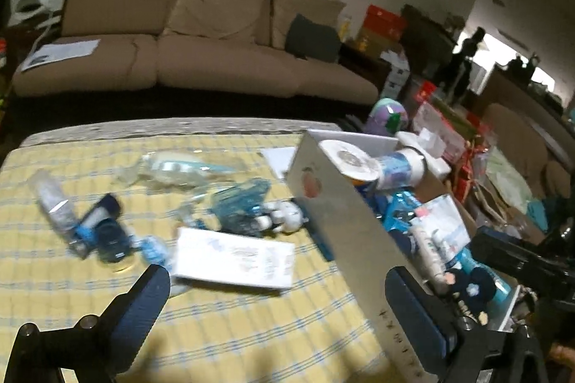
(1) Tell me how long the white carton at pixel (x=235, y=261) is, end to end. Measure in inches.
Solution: It's 5.2 in long.
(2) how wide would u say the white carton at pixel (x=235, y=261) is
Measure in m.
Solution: 0.054 m
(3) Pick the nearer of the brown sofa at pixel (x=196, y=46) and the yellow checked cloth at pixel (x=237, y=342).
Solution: The yellow checked cloth is in front.
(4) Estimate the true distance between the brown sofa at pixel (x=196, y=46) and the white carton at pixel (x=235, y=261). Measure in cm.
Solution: Estimated: 104.9 cm.
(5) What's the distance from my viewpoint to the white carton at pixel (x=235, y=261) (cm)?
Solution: It's roughly 26.5 cm from the lens.
